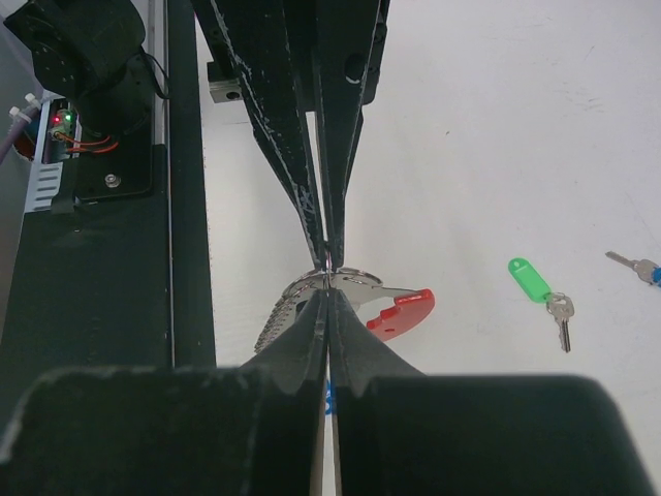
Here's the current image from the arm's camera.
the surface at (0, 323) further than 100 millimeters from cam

Yes.

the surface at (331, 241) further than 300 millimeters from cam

No.

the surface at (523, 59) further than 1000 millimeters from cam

No.

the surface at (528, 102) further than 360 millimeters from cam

Yes.

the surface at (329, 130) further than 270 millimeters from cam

No.

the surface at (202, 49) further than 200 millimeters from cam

Yes.

